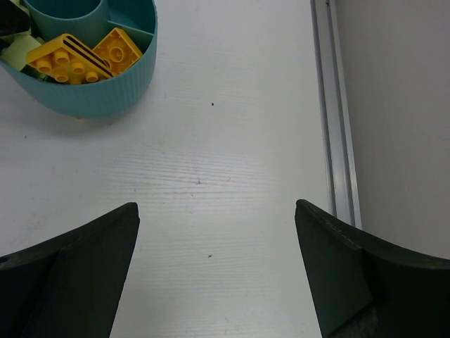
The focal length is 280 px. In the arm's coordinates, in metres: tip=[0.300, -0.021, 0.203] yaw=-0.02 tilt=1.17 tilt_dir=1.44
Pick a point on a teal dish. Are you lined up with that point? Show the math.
Teal dish: at (107, 98)
Where the gripper would land if it went straight down: (182, 231)
Gap right in the picture ≈ -0.082 m
Gap up in the picture ≈ 0.115 m
Picture right, in the arm's axes = (cos(yaw), sin(yaw)) = (cos(-0.02), sin(-0.02)) = (1.000, -0.020)
Picture up, in the arm's axes = (-sin(yaw), cos(yaw)) = (0.020, 1.000)
Move = gap right * picture right + gap up * picture up = -0.082 * (1.000, -0.020) + 0.115 * (0.020, 1.000) = (-0.080, 0.117) m
New position = tip + move = (0.300, -0.021) + (-0.080, 0.117) = (0.220, 0.096) m
Distance to move = sqrt((-0.080)^2 + 0.117^2) = 0.142 m
Lined up (within 0.02 m)? 0.142 >= 0.02, so no
